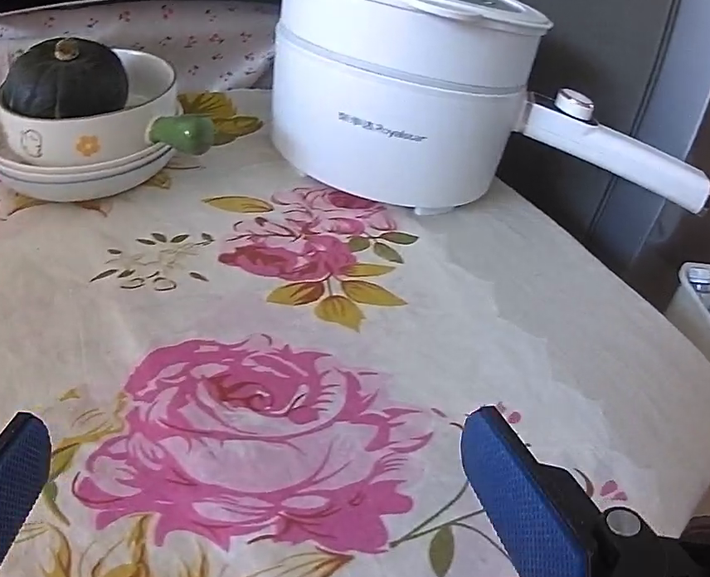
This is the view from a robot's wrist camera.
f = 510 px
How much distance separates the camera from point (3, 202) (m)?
Close to 0.341 m.
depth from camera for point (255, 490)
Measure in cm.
Roughly 22.7 cm from the viewpoint.
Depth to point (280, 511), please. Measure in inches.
About 8.7 in.
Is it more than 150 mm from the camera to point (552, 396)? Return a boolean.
True
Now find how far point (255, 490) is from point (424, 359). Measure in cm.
It's about 13.3 cm.
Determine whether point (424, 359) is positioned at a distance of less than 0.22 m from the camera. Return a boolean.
False
